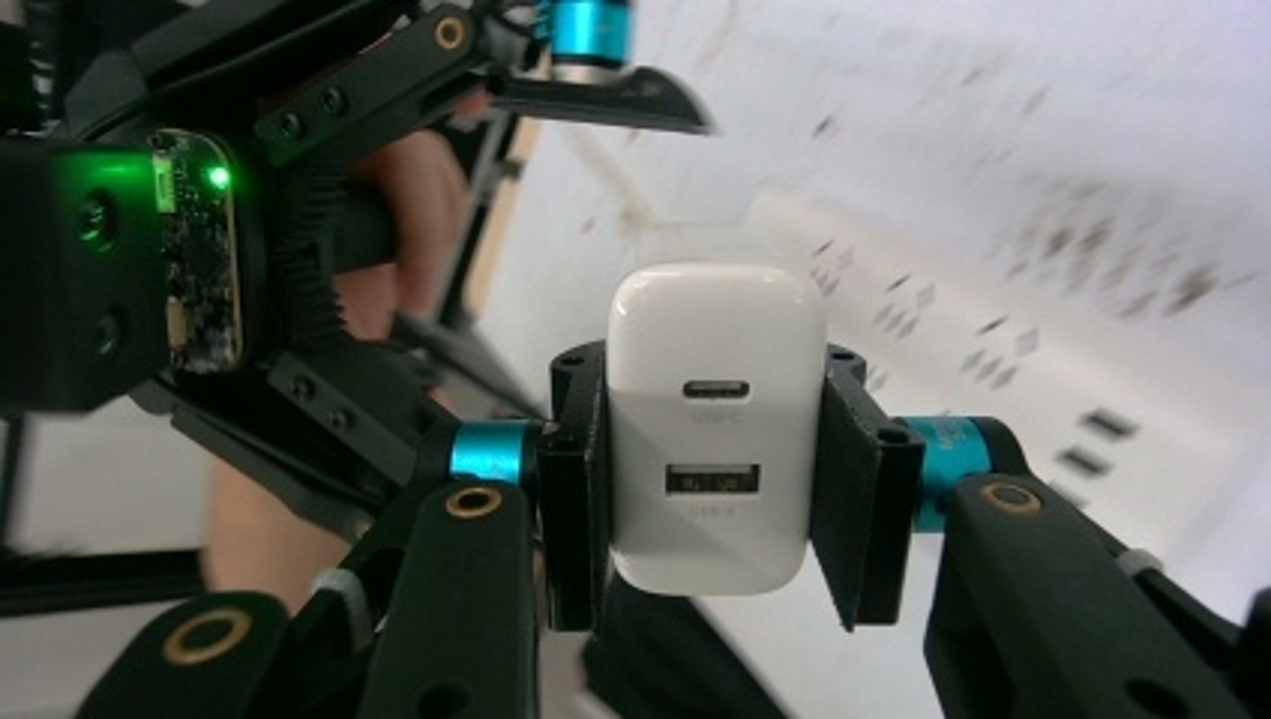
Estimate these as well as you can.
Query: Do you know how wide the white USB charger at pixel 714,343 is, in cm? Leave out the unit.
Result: 2.9
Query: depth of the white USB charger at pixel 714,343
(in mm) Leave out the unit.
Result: 91
